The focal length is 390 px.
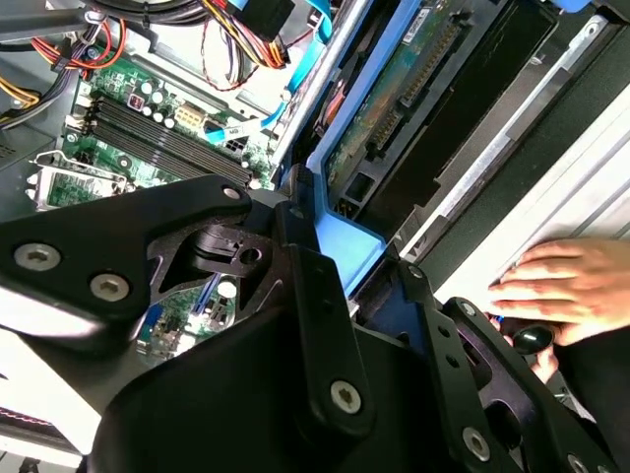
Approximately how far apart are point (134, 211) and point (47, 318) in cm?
3.0

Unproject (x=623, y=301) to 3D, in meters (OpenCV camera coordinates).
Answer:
(0.285, 0.061, 0.355)

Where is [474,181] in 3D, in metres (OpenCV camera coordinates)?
(0.074, -0.024, 0.178)

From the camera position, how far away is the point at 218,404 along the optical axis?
0.06 metres

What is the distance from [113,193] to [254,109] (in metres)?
0.15

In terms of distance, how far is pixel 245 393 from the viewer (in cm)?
6.5

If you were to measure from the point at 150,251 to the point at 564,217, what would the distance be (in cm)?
40.9

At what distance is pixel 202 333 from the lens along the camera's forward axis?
44.0 centimetres

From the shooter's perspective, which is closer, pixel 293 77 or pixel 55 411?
pixel 55 411

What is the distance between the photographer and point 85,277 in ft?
0.21

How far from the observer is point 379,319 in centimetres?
11.9

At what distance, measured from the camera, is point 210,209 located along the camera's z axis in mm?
98

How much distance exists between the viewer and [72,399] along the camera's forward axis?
6.2 centimetres

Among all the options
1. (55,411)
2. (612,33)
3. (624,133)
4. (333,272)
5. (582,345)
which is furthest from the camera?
(582,345)

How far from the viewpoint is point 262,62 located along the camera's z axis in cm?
24.7

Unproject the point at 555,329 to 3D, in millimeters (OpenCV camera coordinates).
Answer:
(248, 97, 395)

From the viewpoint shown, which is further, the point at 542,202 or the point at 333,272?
the point at 542,202

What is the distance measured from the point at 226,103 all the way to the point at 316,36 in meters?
0.12

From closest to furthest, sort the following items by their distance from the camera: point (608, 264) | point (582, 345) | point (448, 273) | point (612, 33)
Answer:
point (612, 33) < point (448, 273) < point (608, 264) < point (582, 345)

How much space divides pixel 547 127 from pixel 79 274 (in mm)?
173

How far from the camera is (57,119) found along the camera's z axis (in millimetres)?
322

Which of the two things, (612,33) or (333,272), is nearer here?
(333,272)

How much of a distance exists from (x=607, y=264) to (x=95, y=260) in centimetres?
42.8
